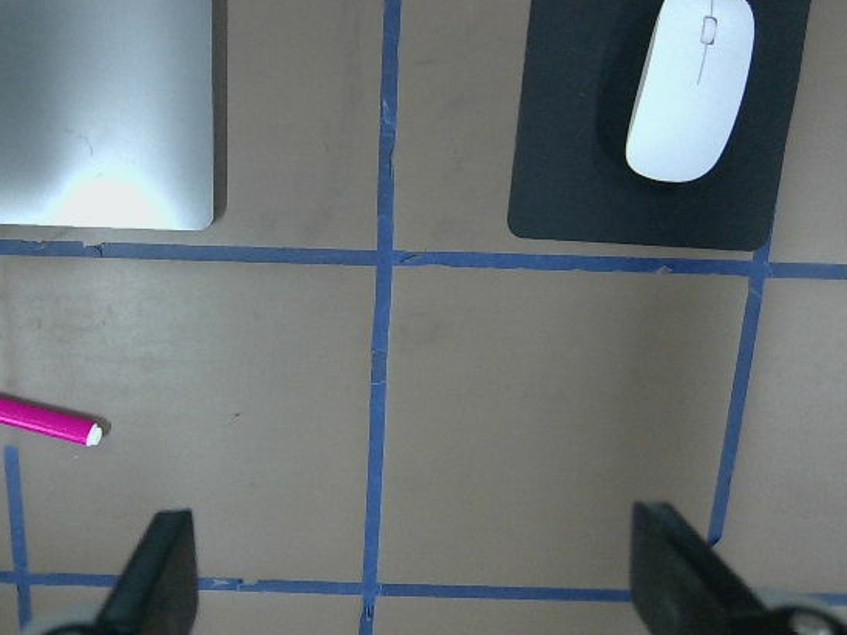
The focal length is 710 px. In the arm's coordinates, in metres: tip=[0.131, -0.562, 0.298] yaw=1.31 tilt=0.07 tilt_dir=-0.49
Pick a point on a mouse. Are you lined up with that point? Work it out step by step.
Mouse: pixel (697, 64)
Where the gripper would land: (383, 280)
Offset right in the picture: about 0.179 m
Offset up in the picture: about 0.128 m
Picture right, in the arm's axes = (cos(yaw), sin(yaw)) = (cos(1.31), sin(1.31)) = (0.258, 0.966)
Picture up, in the arm's axes = (-sin(yaw), cos(yaw)) = (-0.966, 0.258)
Move = offset right * picture right + offset up * picture up = 0.179 * (0.258, 0.966) + 0.128 * (-0.966, 0.258) = (-0.077, 0.206) m
New position = tip + move = (0.131, -0.562) + (-0.077, 0.206) = (0.054, -0.356) m
Length of the move = sqrt((-0.077)^2 + 0.206^2) = 0.220 m
Lined up (within 0.02 m)? 0.220 >= 0.02, so no
